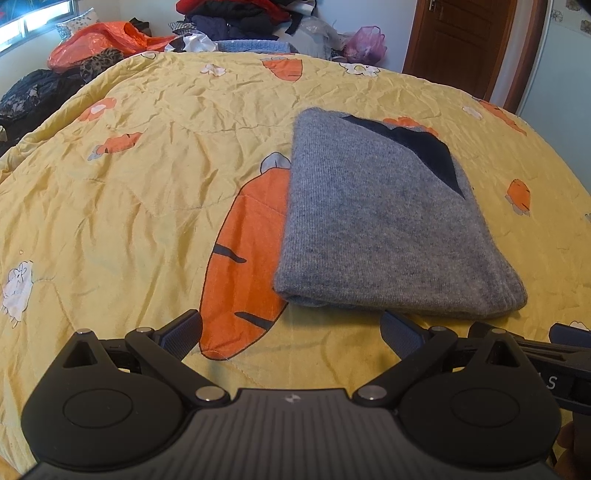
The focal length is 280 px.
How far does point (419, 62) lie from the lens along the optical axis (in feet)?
5.70

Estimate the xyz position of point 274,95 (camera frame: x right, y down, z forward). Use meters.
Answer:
(-0.028, -0.252, 0.415)

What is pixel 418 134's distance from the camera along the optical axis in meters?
0.30

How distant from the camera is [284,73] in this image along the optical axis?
0.50 metres

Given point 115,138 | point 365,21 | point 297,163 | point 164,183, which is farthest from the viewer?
point 365,21

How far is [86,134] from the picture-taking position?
33.1cm

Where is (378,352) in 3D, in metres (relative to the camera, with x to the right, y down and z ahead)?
(0.059, 0.072, 0.172)

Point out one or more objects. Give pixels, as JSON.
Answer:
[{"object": "orange plastic bag", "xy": [106, 40]}]

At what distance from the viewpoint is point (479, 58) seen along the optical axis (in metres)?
1.55

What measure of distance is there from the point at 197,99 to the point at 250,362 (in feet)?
1.31

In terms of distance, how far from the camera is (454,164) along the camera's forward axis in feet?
0.93

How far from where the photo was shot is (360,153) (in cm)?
24.0

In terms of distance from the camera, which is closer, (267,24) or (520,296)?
(520,296)

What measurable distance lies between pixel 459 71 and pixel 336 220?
2.57 meters

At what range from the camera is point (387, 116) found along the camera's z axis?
402 millimetres

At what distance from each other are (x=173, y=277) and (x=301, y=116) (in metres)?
0.23

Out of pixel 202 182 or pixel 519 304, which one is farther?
pixel 202 182

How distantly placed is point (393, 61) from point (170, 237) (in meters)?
2.44
